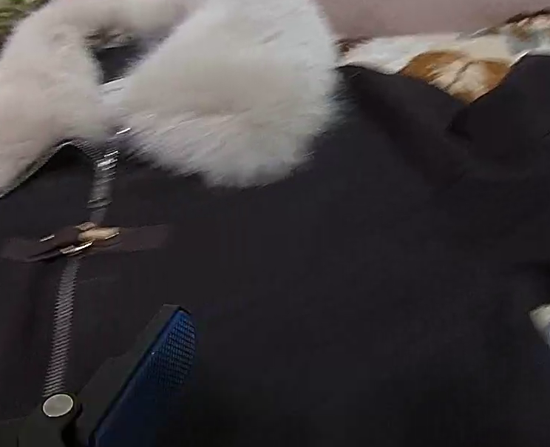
(1) How far back from the lens is the point at 548,252? Don't use digits.
Solution: nineteen centimetres
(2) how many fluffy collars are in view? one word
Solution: One
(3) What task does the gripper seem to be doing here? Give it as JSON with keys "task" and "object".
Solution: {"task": "handling a garment, possibly zipping or folding it", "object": "dark jacket with a fluffy white collar"}
(4) Is it the point at 33,79 or the point at 402,52 that's farther from the camera?
Solution: the point at 402,52
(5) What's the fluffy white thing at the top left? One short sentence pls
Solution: It's the fluffy collar of a dark jacket.
(6) Seen from the camera, which is farther off, the black coat at 306,261 or the point at 309,351?
Solution: the black coat at 306,261
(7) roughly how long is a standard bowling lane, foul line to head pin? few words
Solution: About 18 metres (60 feet)
